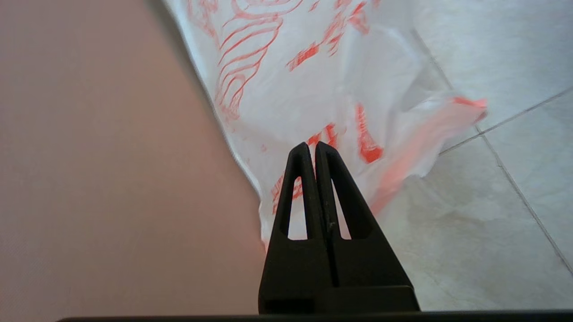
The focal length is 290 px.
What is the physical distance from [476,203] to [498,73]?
0.170 meters

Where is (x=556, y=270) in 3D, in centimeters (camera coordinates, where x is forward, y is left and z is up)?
(37.1, -34.0, -13.6)

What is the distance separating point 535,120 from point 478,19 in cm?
14.2

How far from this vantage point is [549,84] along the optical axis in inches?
13.57

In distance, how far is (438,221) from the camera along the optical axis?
42.0 cm

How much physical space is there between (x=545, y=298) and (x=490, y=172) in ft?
0.554

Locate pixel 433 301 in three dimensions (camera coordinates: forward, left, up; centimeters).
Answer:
(43.4, -21.6, -20.5)

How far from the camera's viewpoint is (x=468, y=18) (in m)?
0.364

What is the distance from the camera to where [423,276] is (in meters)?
0.434

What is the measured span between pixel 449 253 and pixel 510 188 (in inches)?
4.69

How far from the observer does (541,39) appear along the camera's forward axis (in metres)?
0.338

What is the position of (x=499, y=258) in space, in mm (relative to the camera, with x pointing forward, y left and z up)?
(397, -289, -130)

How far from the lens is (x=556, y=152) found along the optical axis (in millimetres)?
355

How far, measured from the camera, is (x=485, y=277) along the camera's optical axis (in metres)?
0.404

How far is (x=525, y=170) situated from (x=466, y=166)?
6.4 cm

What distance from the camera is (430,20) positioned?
0.381 m

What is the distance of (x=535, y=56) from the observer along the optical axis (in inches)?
13.55

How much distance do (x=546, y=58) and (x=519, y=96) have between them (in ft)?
0.151
